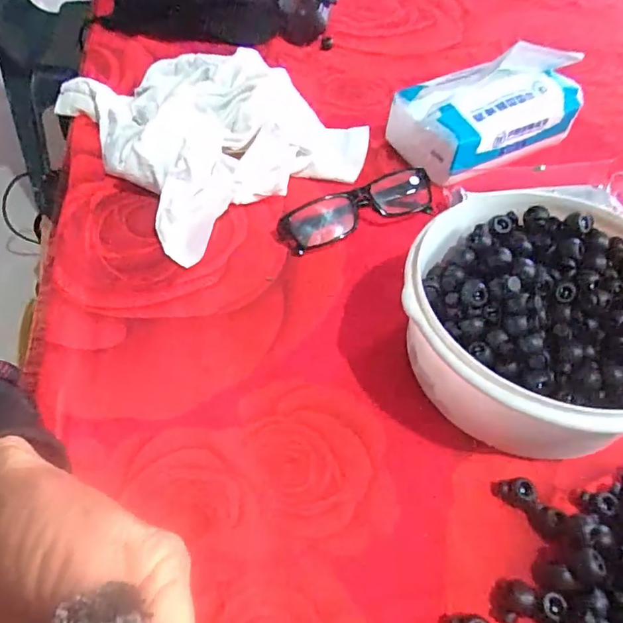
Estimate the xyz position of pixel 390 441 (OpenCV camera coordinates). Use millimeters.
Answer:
(47, 77, 296)

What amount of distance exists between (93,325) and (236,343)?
98mm

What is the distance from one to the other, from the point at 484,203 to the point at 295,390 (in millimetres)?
176

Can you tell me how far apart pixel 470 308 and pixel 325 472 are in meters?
0.131

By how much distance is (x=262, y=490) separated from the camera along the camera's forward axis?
0.277m

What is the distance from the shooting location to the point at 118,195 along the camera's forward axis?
0.424 meters

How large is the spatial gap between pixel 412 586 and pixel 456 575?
0.077 ft

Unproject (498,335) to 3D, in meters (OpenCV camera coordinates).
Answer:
(0.112, 0.015, 0.299)

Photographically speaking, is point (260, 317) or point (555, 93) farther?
point (555, 93)

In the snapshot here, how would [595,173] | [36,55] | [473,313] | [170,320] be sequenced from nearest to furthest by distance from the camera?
1. [473,313]
2. [170,320]
3. [595,173]
4. [36,55]

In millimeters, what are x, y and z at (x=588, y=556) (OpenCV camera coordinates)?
(135, 120, 243)

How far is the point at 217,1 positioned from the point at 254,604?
0.659 meters

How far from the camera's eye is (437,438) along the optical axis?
0.298m

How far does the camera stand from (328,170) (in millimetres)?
452

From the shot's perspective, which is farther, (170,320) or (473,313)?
(170,320)

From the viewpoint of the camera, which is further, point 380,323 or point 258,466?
point 380,323

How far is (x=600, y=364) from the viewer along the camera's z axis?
0.290 metres

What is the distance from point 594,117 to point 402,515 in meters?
0.484

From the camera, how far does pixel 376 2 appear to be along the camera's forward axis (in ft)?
2.297

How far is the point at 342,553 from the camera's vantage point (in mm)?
260

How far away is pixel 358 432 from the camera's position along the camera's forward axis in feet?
0.987

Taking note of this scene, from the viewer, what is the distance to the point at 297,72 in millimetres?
559

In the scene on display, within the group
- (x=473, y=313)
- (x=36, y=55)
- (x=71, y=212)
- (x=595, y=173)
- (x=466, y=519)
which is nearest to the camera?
(x=466, y=519)
